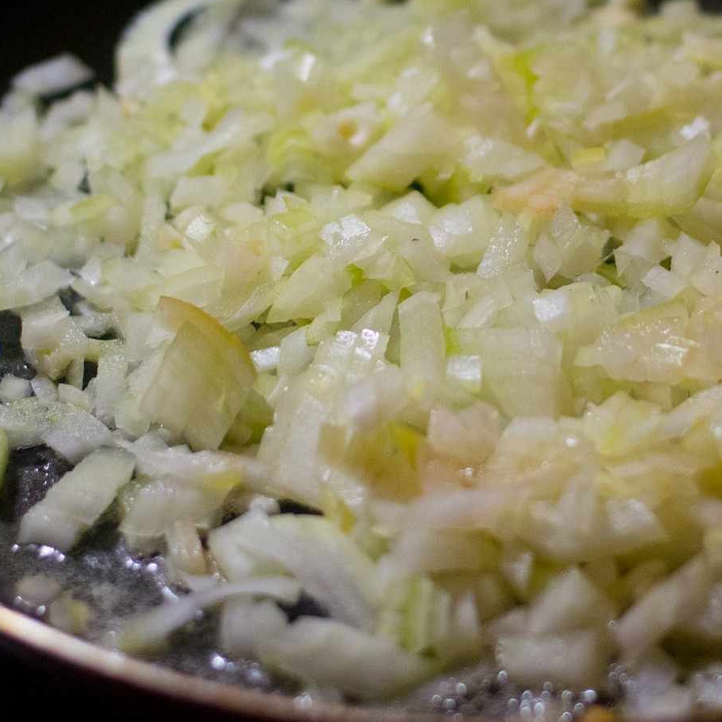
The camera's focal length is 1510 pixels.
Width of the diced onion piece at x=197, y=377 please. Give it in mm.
14 millimeters.
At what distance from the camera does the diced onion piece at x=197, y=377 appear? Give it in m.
0.207 meters.
